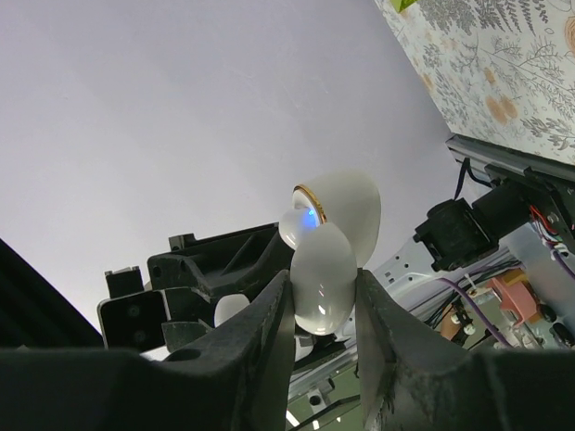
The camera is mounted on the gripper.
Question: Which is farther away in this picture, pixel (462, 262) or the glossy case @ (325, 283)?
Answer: pixel (462, 262)

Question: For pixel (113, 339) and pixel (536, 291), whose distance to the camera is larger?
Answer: pixel (536, 291)

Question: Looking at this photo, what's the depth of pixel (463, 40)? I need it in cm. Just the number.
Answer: 41.8

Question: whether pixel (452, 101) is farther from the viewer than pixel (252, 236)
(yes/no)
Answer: Yes

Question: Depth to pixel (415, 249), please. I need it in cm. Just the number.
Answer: 53.7

